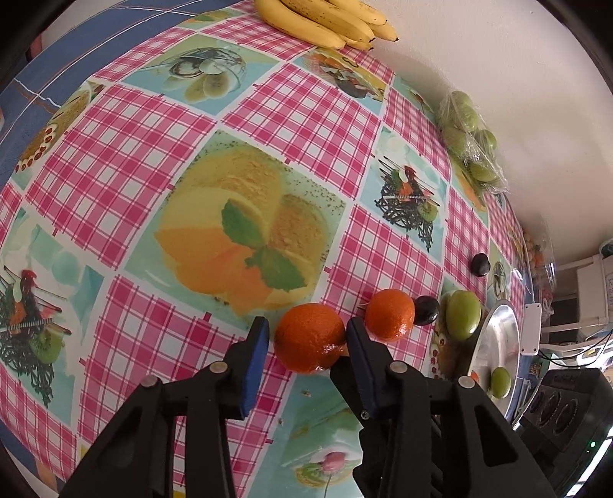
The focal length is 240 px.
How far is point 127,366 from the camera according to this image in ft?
0.314

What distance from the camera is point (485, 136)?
254 millimetres

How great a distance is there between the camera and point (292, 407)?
0.429 feet

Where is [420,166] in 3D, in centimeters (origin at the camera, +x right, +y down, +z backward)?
(13.4, -11.3, -23.3)

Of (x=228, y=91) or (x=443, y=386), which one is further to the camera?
(x=228, y=91)

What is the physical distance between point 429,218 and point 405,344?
132 millimetres

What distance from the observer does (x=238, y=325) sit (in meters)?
0.129

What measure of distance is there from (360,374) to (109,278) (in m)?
0.140

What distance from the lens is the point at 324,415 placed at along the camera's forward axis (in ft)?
0.454

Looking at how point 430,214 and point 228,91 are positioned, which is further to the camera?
point 430,214

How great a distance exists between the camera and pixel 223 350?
4.81 inches

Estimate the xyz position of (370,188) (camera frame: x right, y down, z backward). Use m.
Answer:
(0.056, -0.065, -0.191)

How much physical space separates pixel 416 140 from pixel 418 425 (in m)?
0.299

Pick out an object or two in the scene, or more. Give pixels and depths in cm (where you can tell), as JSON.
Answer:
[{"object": "mandarin", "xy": [310, 337], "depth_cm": 11.3}, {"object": "chequered tablecloth", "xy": [153, 153], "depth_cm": 12.1}, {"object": "small green fruit", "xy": [500, 381]}]

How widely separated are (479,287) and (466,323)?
0.111 m

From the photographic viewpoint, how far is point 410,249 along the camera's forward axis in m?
0.198

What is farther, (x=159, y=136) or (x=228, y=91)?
(x=228, y=91)

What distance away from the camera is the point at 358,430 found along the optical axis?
0.146m
